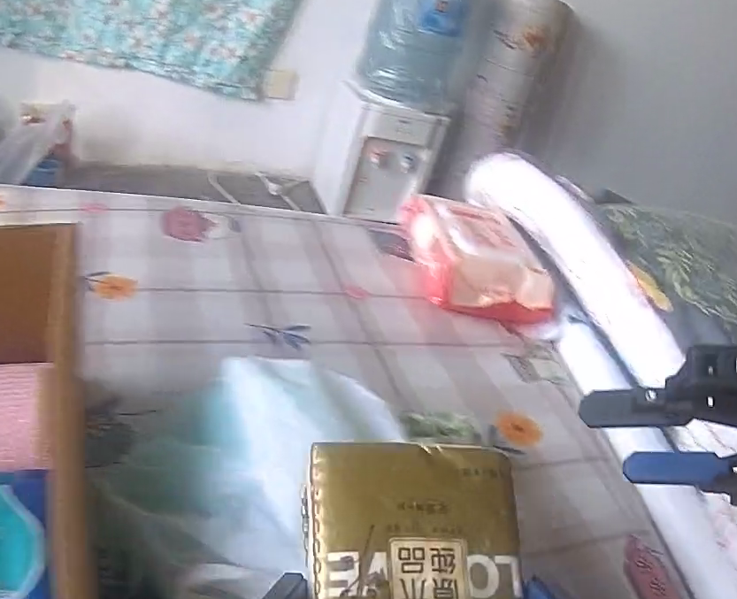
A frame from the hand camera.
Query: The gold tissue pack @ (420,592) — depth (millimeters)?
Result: Around 127 mm.
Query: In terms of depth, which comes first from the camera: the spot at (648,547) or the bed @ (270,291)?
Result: The spot at (648,547), by the look of it.
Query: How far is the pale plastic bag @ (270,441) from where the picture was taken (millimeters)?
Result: Somewhere near 268 mm.
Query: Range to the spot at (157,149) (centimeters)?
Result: It's about 191.4 cm away.
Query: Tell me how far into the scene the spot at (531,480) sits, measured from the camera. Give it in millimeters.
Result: Somewhere near 444 mm.
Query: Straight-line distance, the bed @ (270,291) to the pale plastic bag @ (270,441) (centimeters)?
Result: Around 31.6 cm, point to point.
